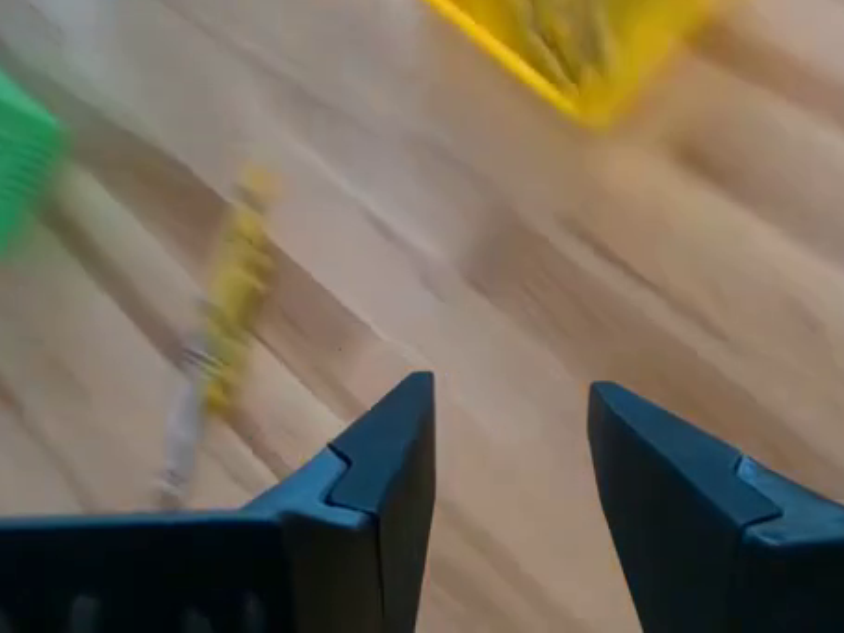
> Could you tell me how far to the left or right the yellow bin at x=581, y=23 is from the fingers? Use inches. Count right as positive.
1.4
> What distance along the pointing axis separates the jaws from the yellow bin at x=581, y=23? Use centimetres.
18.5
